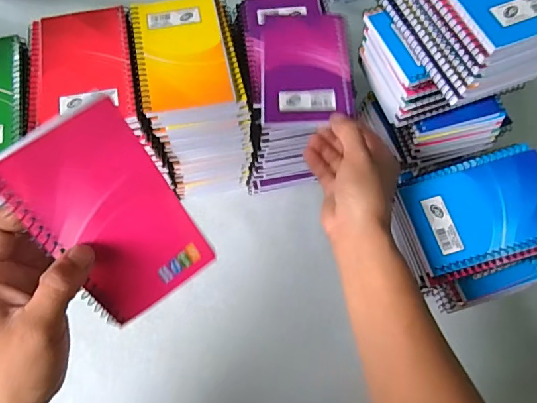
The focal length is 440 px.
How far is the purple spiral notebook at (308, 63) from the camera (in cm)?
41.9
